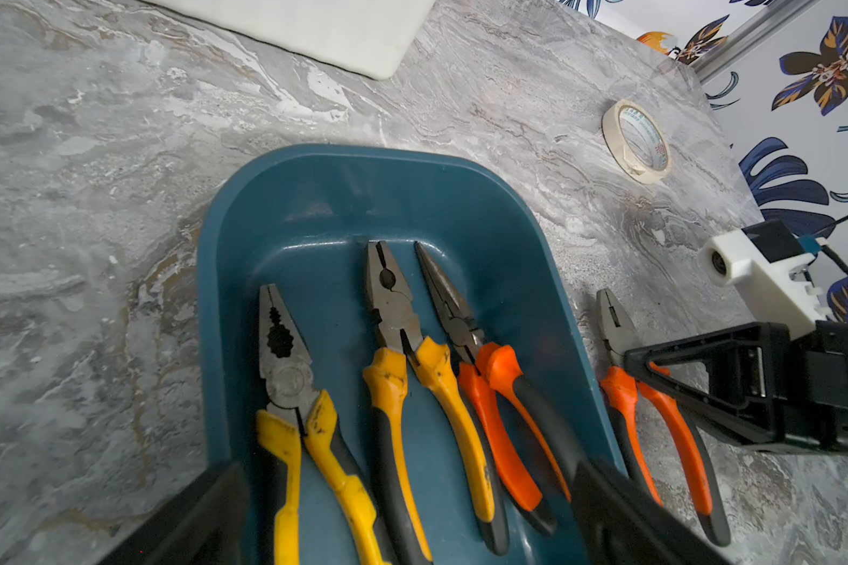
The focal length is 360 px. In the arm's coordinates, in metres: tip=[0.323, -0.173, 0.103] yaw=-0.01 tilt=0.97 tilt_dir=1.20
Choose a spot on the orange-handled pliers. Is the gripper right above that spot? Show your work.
Orange-handled pliers: at (488, 368)
Spot straight below the gripper: (333, 469)
Error right in the picture ~ 0.074 m
Error up in the picture ~ 0.044 m
Picture right, in the arm's axes = (cos(yaw), sin(yaw)) = (cos(-0.01), sin(-0.01)) = (1.000, -0.010)
Picture up, in the arm's axes = (-sin(yaw), cos(yaw)) = (0.010, 1.000)
Move = error right * picture right + error up * picture up = 0.074 * (1.000, -0.010) + 0.044 * (0.010, 1.000) = (0.074, 0.043) m
Target = tip + move = (0.323, -0.173) + (0.074, 0.043) = (0.397, -0.130) m
Length of the move = sqrt(0.074**2 + 0.043**2) = 0.086 m
Lined up (within 0.02 m)? 0.086 >= 0.02, so no
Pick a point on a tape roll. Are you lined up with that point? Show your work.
Tape roll: at (628, 146)
Spot straight below the gripper: (333, 469)
Error right in the picture ~ 0.292 m
Error up in the picture ~ 0.279 m
Picture right, in the arm's axes = (cos(yaw), sin(yaw)) = (cos(-0.01), sin(-0.01)) = (1.000, -0.010)
Picture up, in the arm's axes = (-sin(yaw), cos(yaw)) = (0.010, 1.000)
Move = error right * picture right + error up * picture up = 0.292 * (1.000, -0.010) + 0.279 * (0.010, 1.000) = (0.295, 0.276) m
Target = tip + move = (0.323, -0.173) + (0.295, 0.276) = (0.618, 0.103) m
Length of the move = sqrt(0.295**2 + 0.276**2) = 0.404 m
Lined up (within 0.02 m)? 0.404 >= 0.02, so no
